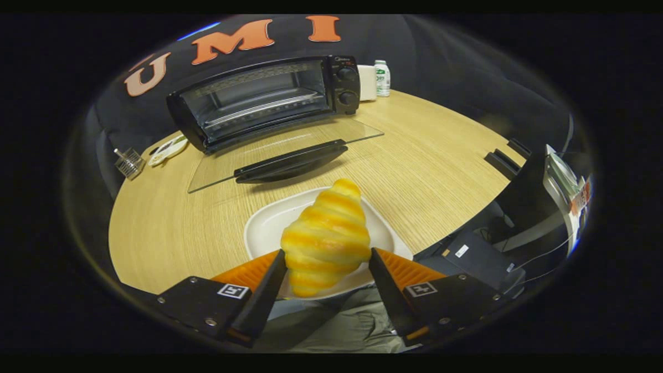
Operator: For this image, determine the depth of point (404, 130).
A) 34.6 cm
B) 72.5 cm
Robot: A) 34.6 cm
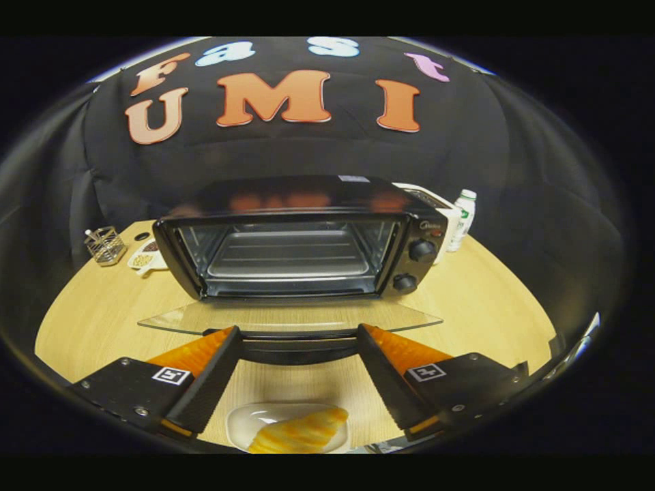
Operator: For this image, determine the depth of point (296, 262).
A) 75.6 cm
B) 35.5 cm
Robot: B) 35.5 cm
